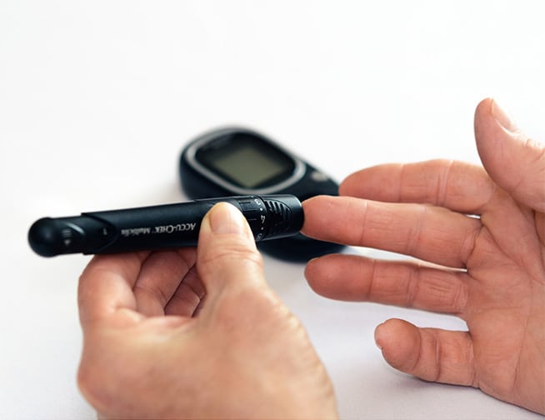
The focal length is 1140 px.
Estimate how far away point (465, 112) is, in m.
0.61
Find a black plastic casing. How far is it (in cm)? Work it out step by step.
Pixel: (158, 225)
Endpoints: (28, 240), (301, 210)
Apparent span = sqrt((301 - 28)^2 + (240 - 210)^2) = 275 px
Real span ≈ 9.9 cm
Distance = focal length * real span / apparent span = 1140 * 9.9 / 275 = 41.0 cm
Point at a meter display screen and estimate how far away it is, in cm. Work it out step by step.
Pixel: (247, 161)
Endpoints: (197, 152), (292, 170)
Apparent span = sqrt((292 - 197)^2 + (170 - 152)^2) = 97 px
Real span ≈ 4.7 cm
Distance = focal length * real span / apparent span = 1140 * 4.7 / 97 = 55.2 cm
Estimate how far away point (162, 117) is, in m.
0.61
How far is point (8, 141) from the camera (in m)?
0.58
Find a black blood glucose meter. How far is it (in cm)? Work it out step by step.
Pixel: (255, 177)
Endpoints: (193, 140), (342, 247)
Apparent span = sqrt((342 - 193)^2 + (247 - 140)^2) = 183 px
Real span ≈ 8.7 cm
Distance = focal length * real span / apparent span = 1140 * 8.7 / 183 = 54.2 cm
